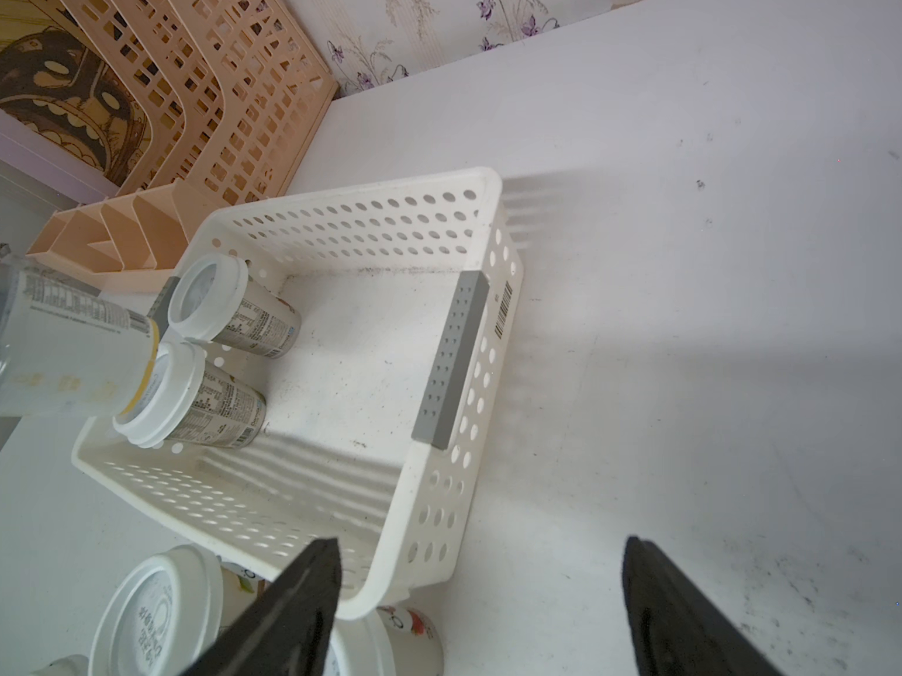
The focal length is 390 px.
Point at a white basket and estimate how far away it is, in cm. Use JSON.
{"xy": [366, 255], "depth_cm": 34.2}
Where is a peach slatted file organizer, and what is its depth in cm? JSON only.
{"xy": [116, 243], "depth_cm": 47.0}
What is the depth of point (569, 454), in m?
0.220
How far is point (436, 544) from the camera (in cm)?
19.0
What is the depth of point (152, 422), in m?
0.272
